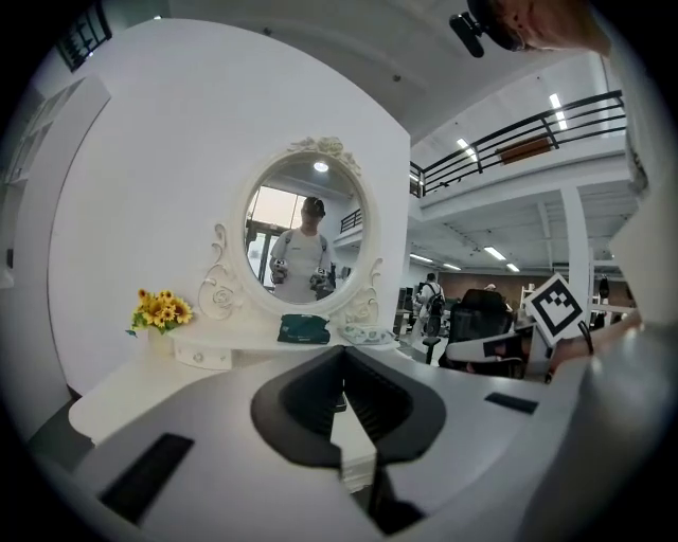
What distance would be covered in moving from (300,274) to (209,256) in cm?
30.8

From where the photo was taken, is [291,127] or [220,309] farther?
[291,127]

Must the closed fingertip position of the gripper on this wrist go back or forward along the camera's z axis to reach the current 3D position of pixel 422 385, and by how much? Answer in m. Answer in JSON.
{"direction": "back", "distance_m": 0.053}

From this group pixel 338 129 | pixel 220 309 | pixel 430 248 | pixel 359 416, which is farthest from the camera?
pixel 430 248

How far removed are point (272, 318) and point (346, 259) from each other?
348 mm

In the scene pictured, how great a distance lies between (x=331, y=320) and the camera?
57.9 cm

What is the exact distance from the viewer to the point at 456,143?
9.108 feet

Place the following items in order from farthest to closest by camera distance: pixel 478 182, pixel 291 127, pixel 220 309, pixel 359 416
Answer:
pixel 478 182 → pixel 291 127 → pixel 220 309 → pixel 359 416

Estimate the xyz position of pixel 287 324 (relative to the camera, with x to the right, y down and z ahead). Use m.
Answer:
(-0.157, 0.156, 0.435)

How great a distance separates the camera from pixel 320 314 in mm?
545

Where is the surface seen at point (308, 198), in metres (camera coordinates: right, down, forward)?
(-0.128, -0.276, 0.575)

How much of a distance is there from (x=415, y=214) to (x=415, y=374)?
323.1 cm

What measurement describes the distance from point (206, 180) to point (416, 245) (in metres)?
4.830

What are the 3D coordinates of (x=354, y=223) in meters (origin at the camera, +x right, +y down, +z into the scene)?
(0.050, -0.193, 0.642)

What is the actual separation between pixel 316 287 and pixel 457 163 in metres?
3.608

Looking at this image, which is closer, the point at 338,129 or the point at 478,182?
the point at 338,129

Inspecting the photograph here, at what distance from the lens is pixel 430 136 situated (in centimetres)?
294.2

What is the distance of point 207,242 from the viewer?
0.404 meters

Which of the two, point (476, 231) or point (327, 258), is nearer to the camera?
point (327, 258)

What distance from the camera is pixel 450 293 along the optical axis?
457.9cm

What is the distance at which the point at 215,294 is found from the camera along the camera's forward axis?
0.417m

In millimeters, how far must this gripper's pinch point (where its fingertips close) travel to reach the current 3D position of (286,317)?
390

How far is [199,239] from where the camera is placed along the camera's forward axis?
0.394 metres

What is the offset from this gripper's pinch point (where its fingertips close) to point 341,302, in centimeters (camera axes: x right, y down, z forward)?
(-1.0, 6.3, 46.9)

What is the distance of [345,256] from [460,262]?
522.7 centimetres

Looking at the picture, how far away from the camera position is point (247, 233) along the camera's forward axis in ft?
1.570

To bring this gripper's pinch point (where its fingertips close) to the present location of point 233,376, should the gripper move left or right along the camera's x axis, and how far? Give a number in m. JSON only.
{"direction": "left", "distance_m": 0.060}
